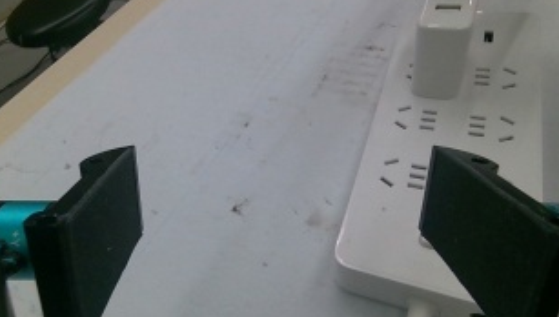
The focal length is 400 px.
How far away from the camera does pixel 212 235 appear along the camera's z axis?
0.801ft

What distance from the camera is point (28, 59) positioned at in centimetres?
178.2

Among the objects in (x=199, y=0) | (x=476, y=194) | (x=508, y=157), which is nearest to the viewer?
(x=476, y=194)

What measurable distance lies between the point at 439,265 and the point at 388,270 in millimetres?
22

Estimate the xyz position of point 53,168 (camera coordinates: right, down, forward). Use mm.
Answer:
(-185, 8, 308)

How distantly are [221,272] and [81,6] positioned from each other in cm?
107.7

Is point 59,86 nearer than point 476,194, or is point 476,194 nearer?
point 476,194

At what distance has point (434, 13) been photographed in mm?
221

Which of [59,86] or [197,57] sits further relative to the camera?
[59,86]

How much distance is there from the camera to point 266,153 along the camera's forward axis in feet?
0.92

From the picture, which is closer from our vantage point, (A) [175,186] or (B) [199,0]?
(A) [175,186]

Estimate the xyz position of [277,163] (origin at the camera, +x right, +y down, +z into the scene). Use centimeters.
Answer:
(-0.2, 0.3, 27.4)

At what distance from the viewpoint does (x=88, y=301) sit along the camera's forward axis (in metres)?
0.07

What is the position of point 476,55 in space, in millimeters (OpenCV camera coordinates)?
(126, -66, 266)

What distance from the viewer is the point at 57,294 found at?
0.07 m

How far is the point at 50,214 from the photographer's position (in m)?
0.07

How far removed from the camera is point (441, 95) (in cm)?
24.5

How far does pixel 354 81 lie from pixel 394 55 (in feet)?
0.14

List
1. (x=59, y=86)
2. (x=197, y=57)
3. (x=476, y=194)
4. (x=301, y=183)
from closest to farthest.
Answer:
(x=476, y=194) → (x=301, y=183) → (x=197, y=57) → (x=59, y=86)

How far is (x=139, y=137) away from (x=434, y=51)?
0.726ft

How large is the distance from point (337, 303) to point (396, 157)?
0.278 ft

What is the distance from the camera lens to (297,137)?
0.28m

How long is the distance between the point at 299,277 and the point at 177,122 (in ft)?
0.54
